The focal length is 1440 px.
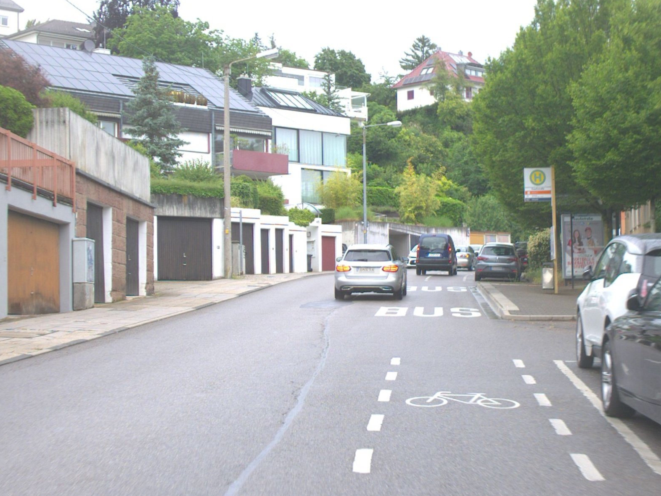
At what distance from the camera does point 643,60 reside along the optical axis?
3127cm

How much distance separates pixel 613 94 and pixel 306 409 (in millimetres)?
21032

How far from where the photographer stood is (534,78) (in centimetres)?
3777

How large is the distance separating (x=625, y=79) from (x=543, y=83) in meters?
6.41

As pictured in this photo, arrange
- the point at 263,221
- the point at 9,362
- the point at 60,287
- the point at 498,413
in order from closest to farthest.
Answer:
the point at 498,413 < the point at 9,362 < the point at 60,287 < the point at 263,221

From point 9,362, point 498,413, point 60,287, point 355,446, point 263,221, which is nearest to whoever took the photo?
point 355,446

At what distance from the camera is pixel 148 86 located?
77908mm

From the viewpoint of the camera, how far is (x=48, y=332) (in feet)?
76.8

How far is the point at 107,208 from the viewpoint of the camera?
34536 mm

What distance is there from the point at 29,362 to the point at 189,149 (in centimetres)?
5888

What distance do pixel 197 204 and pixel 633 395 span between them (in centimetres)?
4217

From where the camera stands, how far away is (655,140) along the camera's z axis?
30639 millimetres

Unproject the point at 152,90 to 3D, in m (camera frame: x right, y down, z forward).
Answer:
(-9.61, -8.47, 77.94)

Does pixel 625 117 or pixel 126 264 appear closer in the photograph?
pixel 625 117

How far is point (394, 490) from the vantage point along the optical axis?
8.59 m

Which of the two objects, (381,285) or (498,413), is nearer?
(498,413)

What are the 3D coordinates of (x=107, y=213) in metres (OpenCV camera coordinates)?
(-5.35, -0.84, 34.54)

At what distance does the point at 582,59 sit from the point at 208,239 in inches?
792

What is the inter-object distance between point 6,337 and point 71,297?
28.8ft

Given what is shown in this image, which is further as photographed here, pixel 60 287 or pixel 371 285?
pixel 371 285

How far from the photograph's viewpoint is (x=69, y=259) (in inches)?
1222

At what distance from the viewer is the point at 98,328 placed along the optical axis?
981 inches

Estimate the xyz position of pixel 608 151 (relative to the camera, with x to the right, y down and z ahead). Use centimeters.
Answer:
(608, -210, 3160)
